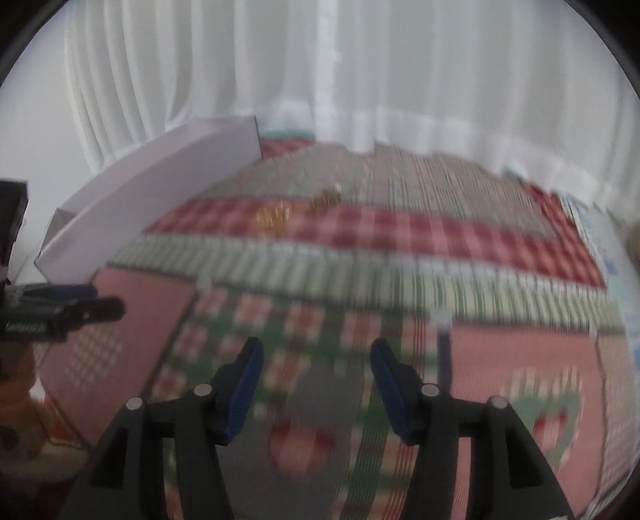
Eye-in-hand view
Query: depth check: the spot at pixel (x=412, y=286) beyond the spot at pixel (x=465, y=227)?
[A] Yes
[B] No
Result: B
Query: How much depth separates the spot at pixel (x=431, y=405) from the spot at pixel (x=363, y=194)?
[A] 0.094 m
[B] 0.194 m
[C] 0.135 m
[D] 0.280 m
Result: D
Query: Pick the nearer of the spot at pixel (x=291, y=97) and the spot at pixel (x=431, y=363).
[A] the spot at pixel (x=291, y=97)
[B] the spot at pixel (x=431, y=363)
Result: B
